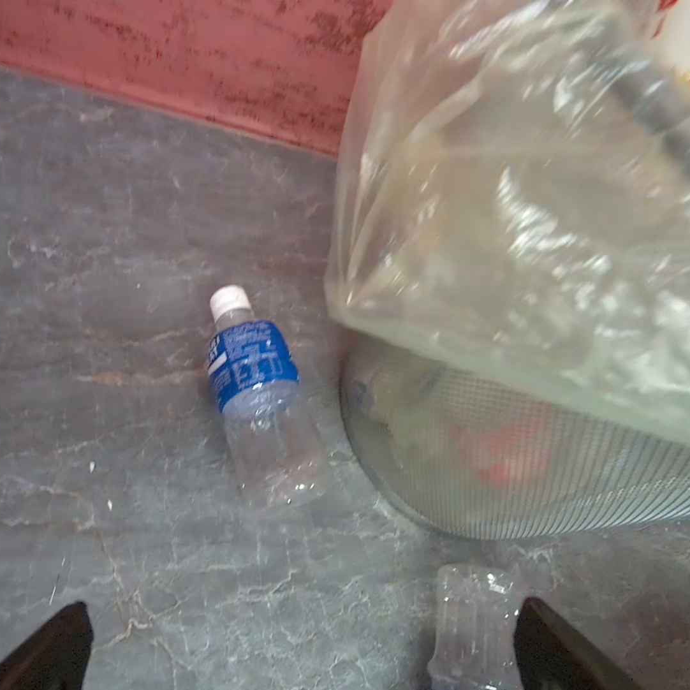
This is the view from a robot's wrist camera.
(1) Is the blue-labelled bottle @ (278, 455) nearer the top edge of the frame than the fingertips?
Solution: Yes.
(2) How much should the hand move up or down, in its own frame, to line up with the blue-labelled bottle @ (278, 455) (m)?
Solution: In the gripper frame, the vertical correction needed to align with the blue-labelled bottle @ (278, 455) is 0.114 meters down.
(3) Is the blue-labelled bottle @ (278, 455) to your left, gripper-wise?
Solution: yes
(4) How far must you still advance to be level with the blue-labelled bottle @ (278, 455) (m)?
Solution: Ignoring sideways offset, the blue-labelled bottle @ (278, 455) is ahead of the fingertips along the gripper's axis by 0.214 meters.
